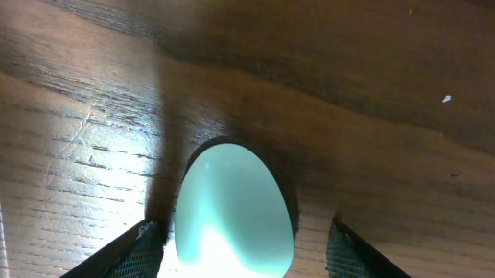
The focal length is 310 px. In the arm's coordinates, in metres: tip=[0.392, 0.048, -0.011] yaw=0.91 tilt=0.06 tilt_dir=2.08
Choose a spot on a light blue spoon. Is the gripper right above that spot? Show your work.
Light blue spoon: pixel (233, 225)
Going straight down, the gripper lands at: (239, 247)
Gap right in the image ≈ -0.002 m
Gap up in the image ≈ 0.014 m
Image right, in the arm's axes = (cos(yaw), sin(yaw)) = (cos(0.91), sin(0.91)) = (0.614, 0.790)
Image up, in the arm's axes = (-sin(yaw), cos(yaw)) = (-0.790, 0.614)
Move = gap right · image right + gap up · image up = -0.002 · (0.614, 0.790) + 0.014 · (-0.790, 0.614) = (-0.012, 0.007) m
Goal = tip + move = (0.392, 0.048) + (-0.012, 0.007) = (0.380, 0.055) m
Length of the move = √((-0.012)² + 0.007²) = 0.014 m
Lined up (within 0.02 m)? 0.014 < 0.02, so yes
